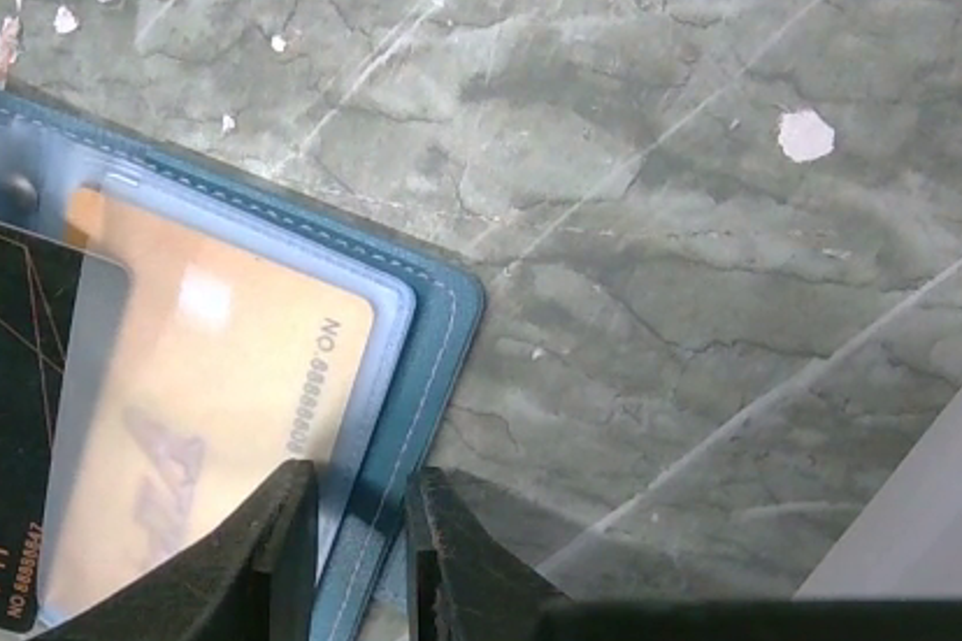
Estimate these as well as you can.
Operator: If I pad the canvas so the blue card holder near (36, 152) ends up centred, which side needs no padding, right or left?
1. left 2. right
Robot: 2. right
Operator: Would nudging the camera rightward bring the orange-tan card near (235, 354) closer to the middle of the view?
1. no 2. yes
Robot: 1. no
